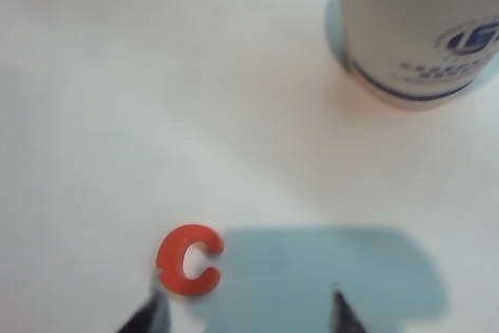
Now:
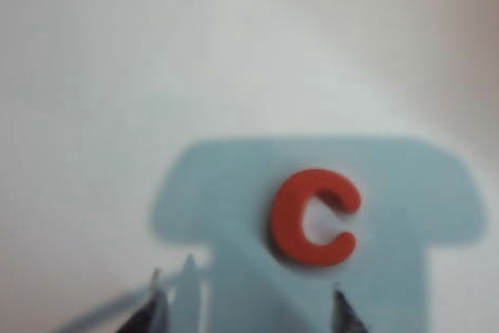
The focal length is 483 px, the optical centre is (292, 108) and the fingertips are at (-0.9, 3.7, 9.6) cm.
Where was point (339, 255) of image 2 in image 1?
[206, 284]
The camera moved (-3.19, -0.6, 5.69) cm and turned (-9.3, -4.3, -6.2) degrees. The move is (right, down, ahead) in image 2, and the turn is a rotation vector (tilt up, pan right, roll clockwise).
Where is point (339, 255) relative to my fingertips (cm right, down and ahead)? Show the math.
Same point in image 1: (206, 284)
Lens distortion: small
Without the rotation = (206, 284) rotated by (9.3, 4.3, 6.2) degrees = (232, 190)
Shift in x = 232 − 339 = -107 px
Pixels from centre = 232 − 292 = -60 px
Depth = (focal length × move right − pixels from centre × move ahead) ÷ shift = (483 × (-3.19) − (-60) × 5.69) ÷ (-107) = (-1540.77 − (-341.4)) ÷ (-107) = -1199.37 ÷ (-107) = 11.2 cm
Right of the camera = (x − centre x) × depth ÷ focal length = (339 − 292) × 11.2 ÷ 483 = 1.1 cm
Down from the camera = (y − centre y) × depth ÷ focal length = (255 − 108) × 11.2 ÷ 483 = 3.4 cm
Offset = (right, down, depth) − fingertips = (1.1, 3.4, 11.2) − (-0.9, 3.7, 9.6) = (2.0, -0.3, 1.6) cm
Between the fingers? no
